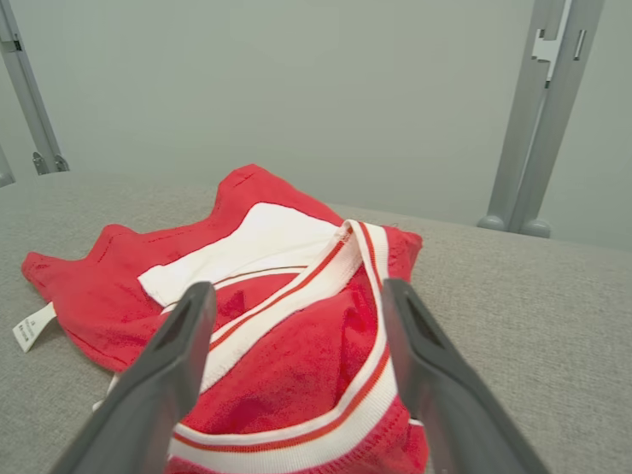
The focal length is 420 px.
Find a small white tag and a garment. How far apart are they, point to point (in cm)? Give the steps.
Small white tag: pixel (28, 328), depth ≈ 27.6 cm
Garment: pixel (297, 426), depth ≈ 18.1 cm
Difference across the image ≈ 17.6 cm
Depth difference = 27.6 - 18.1 = 9.5 cm
Distance = √(difference across the image² + depth difference²) = √(17.6² + 9.5²) = 20.0 cm
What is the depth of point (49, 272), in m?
0.30
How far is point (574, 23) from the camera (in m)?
0.50
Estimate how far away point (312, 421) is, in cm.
18.0
